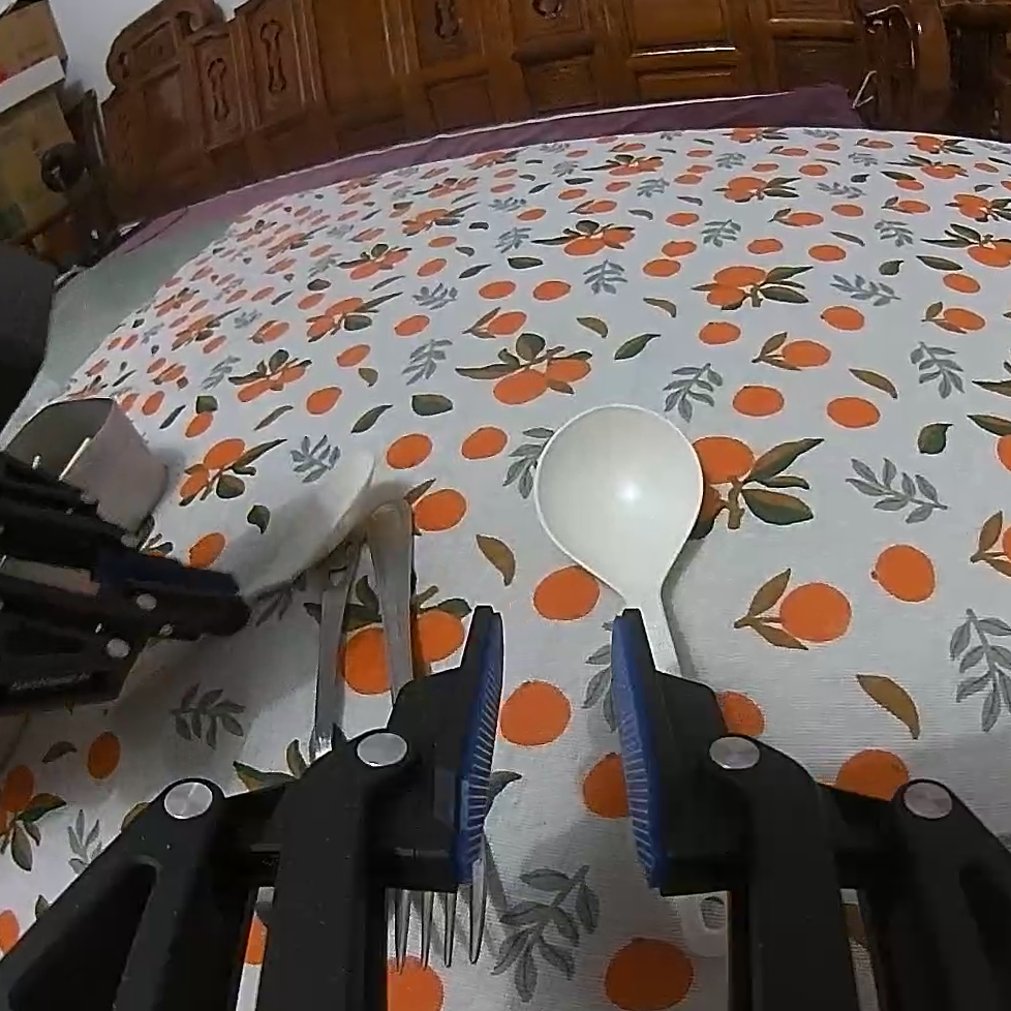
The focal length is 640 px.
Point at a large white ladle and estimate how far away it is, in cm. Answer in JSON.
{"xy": [620, 478], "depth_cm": 21.3}
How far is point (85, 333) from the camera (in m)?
0.57
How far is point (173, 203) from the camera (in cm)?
153.8
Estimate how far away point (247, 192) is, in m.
1.34
